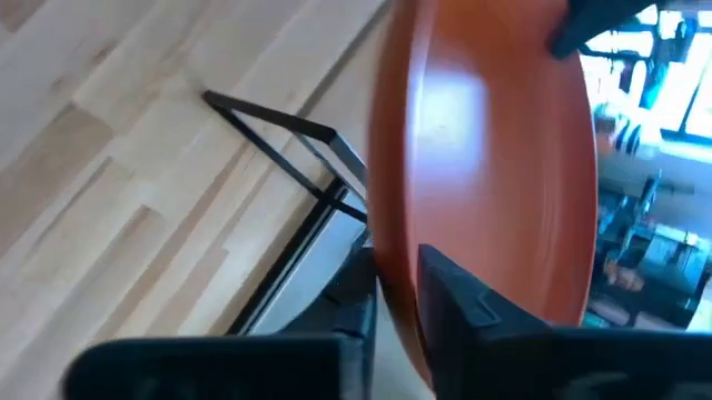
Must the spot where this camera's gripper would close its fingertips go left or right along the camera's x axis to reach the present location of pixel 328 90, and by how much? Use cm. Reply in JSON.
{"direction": "left", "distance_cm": 3.4}

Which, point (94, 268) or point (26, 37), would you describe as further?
point (94, 268)

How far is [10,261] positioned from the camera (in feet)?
0.903

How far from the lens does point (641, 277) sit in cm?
277.9

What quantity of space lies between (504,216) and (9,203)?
0.340 meters

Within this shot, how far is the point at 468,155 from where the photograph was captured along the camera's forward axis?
0.530 ft

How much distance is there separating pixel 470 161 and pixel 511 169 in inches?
1.38

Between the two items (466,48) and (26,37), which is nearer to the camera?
(466,48)

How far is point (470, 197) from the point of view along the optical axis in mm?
161

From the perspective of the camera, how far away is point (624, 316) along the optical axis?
270.3 centimetres

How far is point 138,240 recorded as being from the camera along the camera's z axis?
13.27 inches

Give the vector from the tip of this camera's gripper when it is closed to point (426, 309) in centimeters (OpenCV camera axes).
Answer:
(0.5, 0.8, -2.1)

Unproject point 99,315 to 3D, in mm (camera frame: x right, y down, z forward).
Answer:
(-248, 108, 336)

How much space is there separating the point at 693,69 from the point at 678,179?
903 millimetres

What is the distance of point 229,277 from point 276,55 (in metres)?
0.257

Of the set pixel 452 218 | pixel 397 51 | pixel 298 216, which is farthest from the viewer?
pixel 298 216

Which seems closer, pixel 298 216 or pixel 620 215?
pixel 298 216

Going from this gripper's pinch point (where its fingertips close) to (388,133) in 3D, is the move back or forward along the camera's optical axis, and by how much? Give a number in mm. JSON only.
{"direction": "back", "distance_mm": 20}

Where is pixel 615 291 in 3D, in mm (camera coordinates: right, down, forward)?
(1998, 721, 2826)

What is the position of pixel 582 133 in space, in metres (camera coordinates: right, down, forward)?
(0.124, -0.038, 0.202)

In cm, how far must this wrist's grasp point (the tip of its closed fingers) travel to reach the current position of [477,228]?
6.8

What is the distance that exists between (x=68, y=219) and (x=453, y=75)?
319 mm

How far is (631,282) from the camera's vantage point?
110.19 inches

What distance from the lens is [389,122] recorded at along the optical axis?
0.292 ft

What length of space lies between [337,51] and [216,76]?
14.9 cm

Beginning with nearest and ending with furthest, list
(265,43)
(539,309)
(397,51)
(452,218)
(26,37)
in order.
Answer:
(397,51)
(452,218)
(539,309)
(26,37)
(265,43)

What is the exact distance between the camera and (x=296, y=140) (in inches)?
16.72
